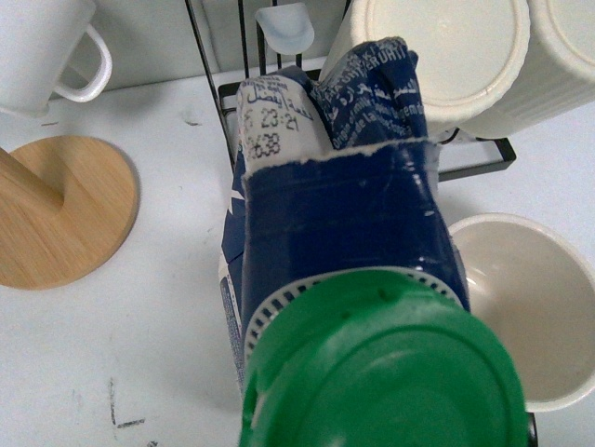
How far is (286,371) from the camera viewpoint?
0.058 m

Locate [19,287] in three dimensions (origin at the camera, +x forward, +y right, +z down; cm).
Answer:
(25.4, -19.2, 4.0)

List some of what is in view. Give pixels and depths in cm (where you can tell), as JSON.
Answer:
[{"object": "milk", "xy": [344, 234]}, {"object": "small white mug", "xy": [37, 47], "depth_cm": 17.5}, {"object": "green cap", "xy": [381, 373], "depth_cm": 5.7}, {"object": "cup", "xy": [521, 308], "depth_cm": 23.1}]

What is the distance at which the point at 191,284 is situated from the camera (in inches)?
10.53

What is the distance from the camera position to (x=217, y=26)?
0.936 ft

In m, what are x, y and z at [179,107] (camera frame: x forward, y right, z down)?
(0.328, -0.104, -0.108)

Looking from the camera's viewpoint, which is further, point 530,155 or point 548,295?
point 530,155

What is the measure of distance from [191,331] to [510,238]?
208mm

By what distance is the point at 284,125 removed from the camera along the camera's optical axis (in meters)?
0.068

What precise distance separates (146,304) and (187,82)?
20.4cm

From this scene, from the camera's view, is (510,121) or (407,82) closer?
(407,82)

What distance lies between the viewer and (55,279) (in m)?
0.255

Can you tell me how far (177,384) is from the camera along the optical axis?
0.792ft

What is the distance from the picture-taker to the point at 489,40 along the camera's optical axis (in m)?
0.146

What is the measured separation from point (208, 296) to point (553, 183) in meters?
0.290

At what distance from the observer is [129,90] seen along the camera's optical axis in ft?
1.100

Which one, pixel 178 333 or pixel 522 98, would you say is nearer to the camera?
pixel 522 98

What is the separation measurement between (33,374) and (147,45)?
0.249 metres
